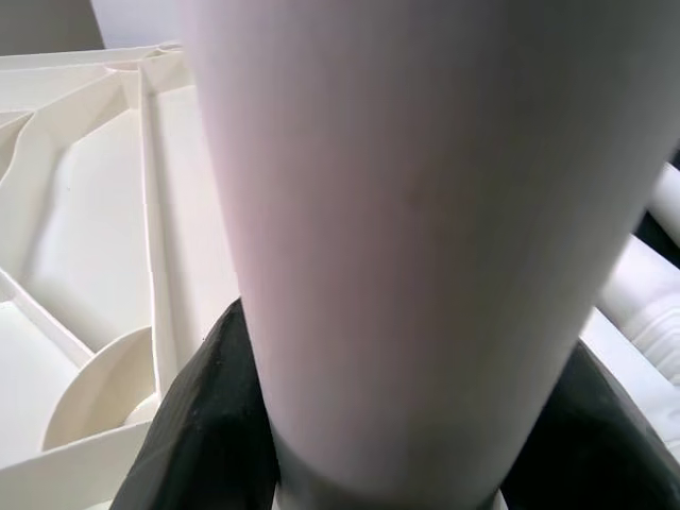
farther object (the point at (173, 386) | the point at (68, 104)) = point at (68, 104)
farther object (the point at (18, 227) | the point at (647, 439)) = point at (18, 227)
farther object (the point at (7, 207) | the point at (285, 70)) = point at (7, 207)
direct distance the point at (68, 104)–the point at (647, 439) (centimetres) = 39.7
